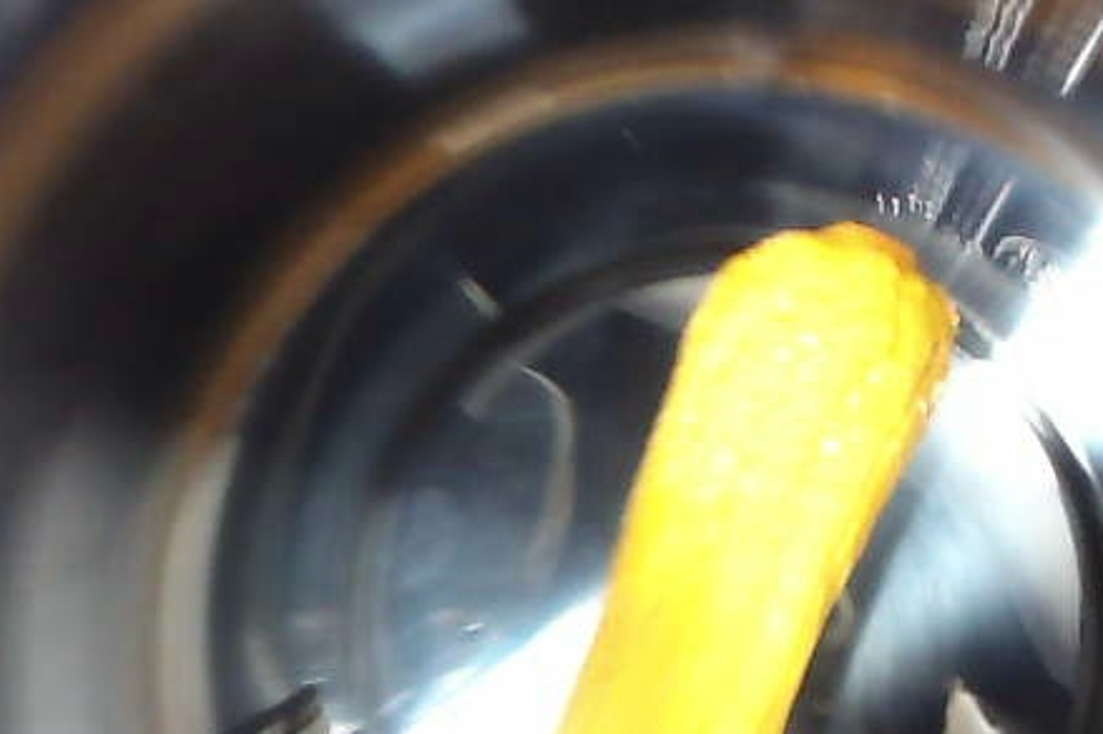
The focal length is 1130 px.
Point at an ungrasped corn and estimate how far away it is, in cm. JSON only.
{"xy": [729, 629], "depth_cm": 15.1}
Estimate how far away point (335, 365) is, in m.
0.213
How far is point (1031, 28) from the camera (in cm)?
17.9
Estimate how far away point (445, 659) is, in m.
0.215
